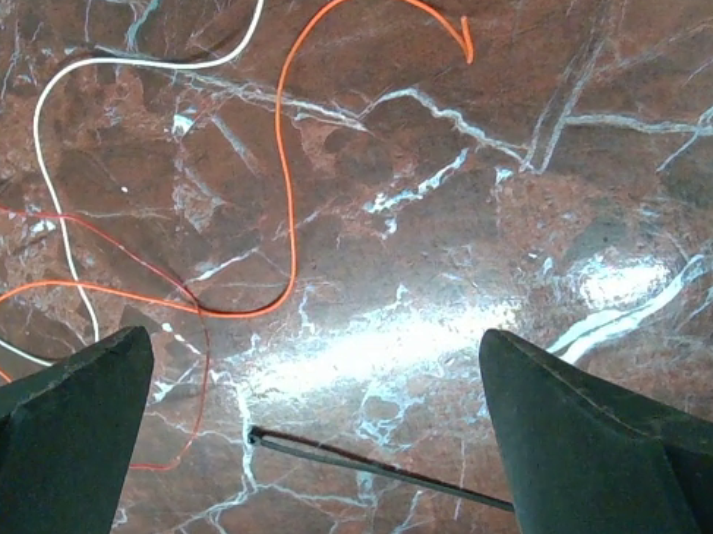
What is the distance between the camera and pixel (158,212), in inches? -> 11.8 in
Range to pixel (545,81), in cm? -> 24.3 cm
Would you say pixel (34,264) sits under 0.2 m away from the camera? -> no
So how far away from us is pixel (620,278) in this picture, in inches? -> 10.6 in
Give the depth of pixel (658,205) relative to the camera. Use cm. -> 25.4 cm
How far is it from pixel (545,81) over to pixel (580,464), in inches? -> 8.0 in
